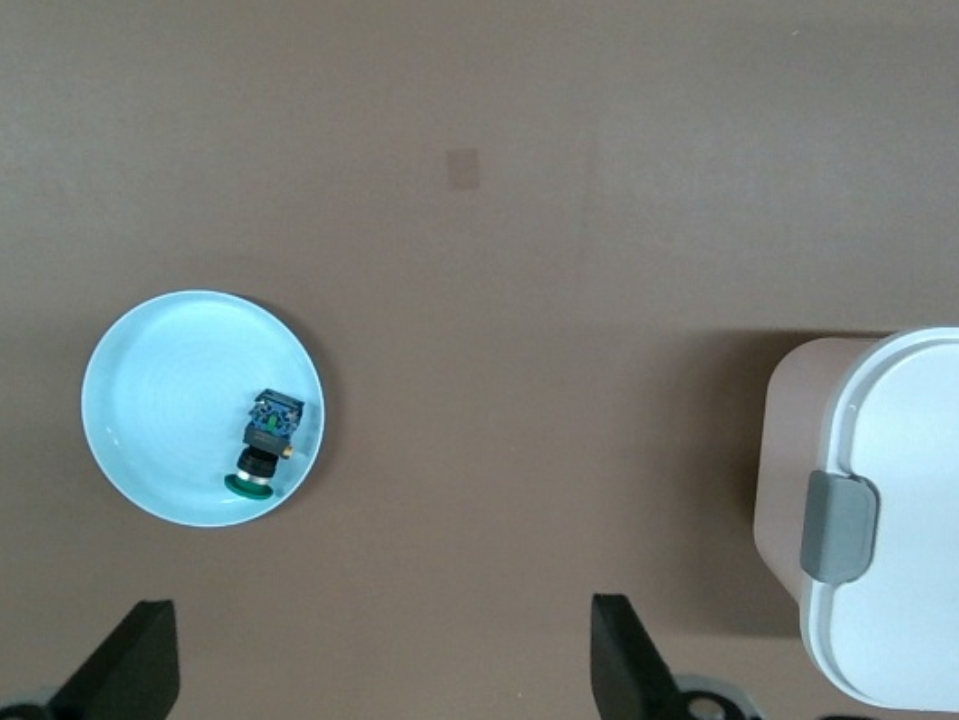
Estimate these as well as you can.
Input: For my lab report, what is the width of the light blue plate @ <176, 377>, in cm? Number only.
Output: 18.4
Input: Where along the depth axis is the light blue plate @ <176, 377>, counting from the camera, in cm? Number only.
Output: 54.5
